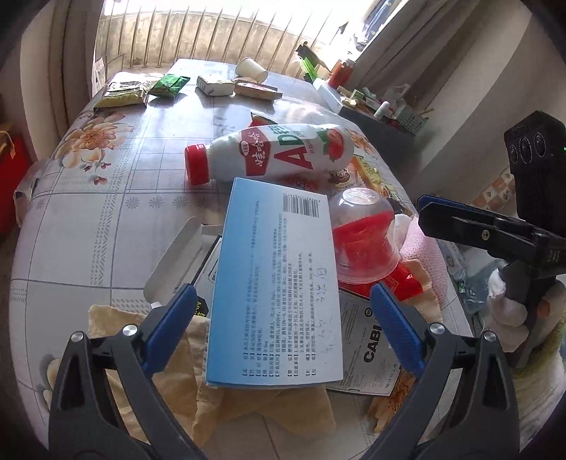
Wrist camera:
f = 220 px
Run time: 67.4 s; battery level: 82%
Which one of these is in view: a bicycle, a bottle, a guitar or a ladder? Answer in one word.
Bottle

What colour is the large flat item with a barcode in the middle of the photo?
Light blue

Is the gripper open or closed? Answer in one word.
Open

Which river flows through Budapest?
The Danube

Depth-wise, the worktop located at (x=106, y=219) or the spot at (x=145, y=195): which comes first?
The worktop located at (x=106, y=219)

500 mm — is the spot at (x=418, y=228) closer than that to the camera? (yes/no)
Yes

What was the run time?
The run time was 67.4 s.

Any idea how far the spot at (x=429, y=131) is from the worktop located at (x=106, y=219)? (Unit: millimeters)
1490 mm

